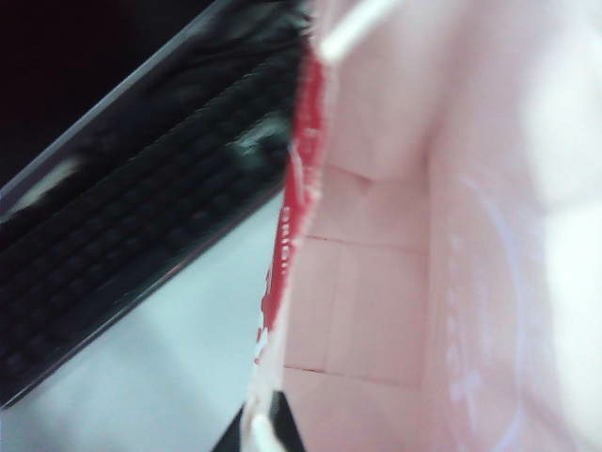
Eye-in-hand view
point x=432, y=330 depth estimate: 32 cm.
point x=246, y=34 depth estimate: 45 cm.
point x=475, y=250 depth estimate: 32 cm.
the paper bag seen at x=395, y=283 depth estimate: 32 cm.
